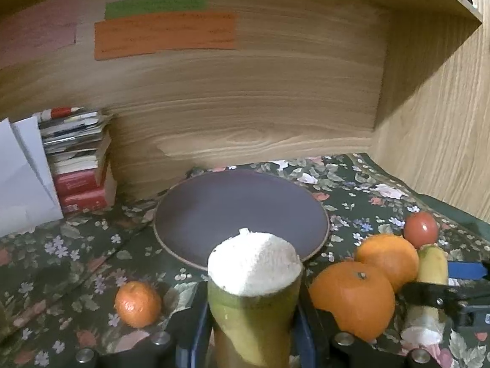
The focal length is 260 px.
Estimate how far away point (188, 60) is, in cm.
31.3
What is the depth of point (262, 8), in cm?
29.4
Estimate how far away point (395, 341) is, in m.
0.175
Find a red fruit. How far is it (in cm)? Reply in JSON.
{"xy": [421, 229], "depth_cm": 26.0}
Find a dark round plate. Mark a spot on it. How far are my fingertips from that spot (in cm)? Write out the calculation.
Where the fingertips would meet: pixel (252, 291), depth ≈ 13.1 cm
Dark round plate: pixel (207, 208), depth ≈ 31.1 cm
Forward = object depth - fingertip depth = 31.1 - 13.1 = 18.0 cm
Right of the fingertips ≈ -5.5 cm
Down from the fingertips ≈ -5.3 cm
Total distance = √(forward² + right² + down²) = √(18.0² + (-5.5)² + (-5.3)²) = 19.6 cm
